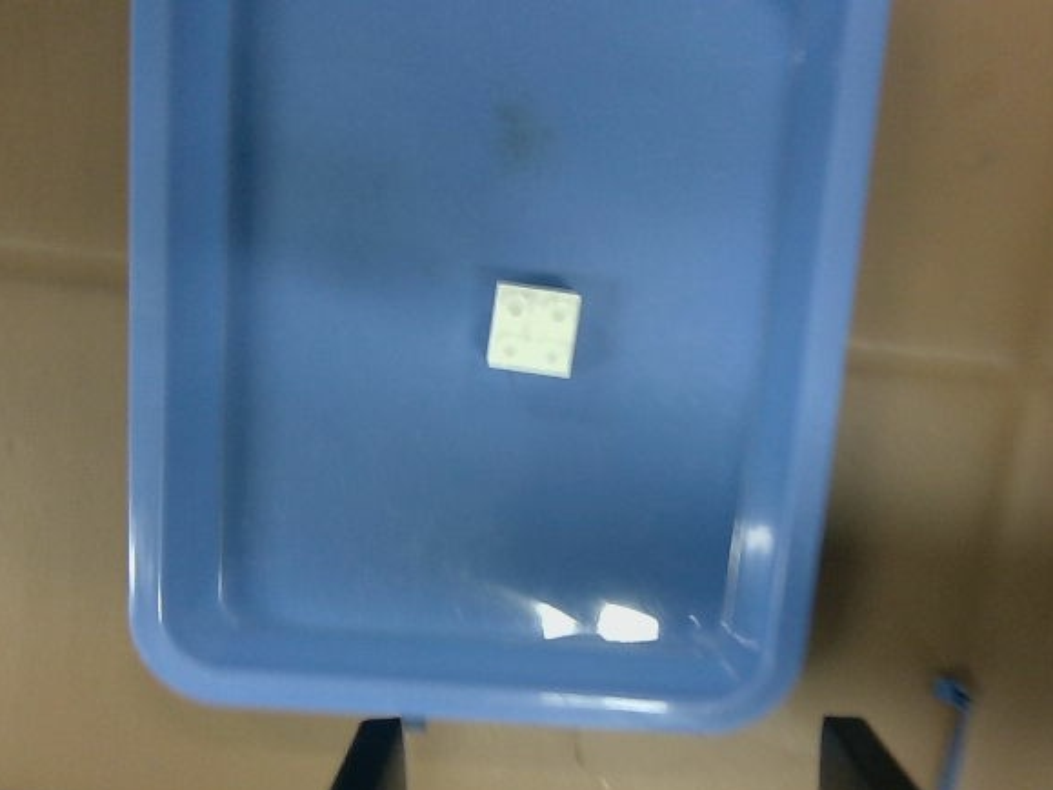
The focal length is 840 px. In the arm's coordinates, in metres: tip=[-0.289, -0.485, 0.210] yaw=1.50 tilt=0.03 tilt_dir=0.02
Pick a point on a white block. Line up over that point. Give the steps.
White block: at (533, 319)
Where the gripper would land: (579, 504)
Error right in the image ~ -0.019 m
Error up in the image ~ 0.082 m
Image right, in the arm's axes = (cos(yaw), sin(yaw)) = (cos(1.50), sin(1.50)) = (0.071, 0.997)
Image up, in the arm's axes = (-sin(yaw), cos(yaw)) = (-0.997, 0.071)
Move = error right * image right + error up * image up = -0.019 * (0.071, 0.997) + 0.082 * (-0.997, 0.071) = (-0.083, -0.013) m
New position = tip + move = (-0.289, -0.485) + (-0.083, -0.013) = (-0.372, -0.498) m
Distance to move = sqrt((-0.083)**2 + (-0.013)**2) = 0.084 m
Lined up before the move (within 0.02 m)? 0.084 >= 0.02, so no
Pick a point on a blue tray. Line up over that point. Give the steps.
Blue tray: at (384, 523)
Where the gripper would land: (579, 504)
Error right in the image ~ -0.087 m
Error up in the image ~ -0.006 m
Image right, in the arm's axes = (cos(yaw), sin(yaw)) = (cos(1.50), sin(1.50)) = (0.071, 0.997)
Image up, in the arm's axes = (-sin(yaw), cos(yaw)) = (-0.997, 0.071)
Move = error right * image right + error up * image up = -0.087 * (0.071, 0.997) + (-0.006) * (-0.997, 0.071) = (0.000, -0.087) m
New position = tip + move = (-0.289, -0.485) + (0.000, -0.087) = (-0.289, -0.572) m
Distance to move = sqrt(0.000**2 + (-0.087)**2) = 0.087 m
Lined up before the move (within 0.02 m)? 0.087 >= 0.02, so no
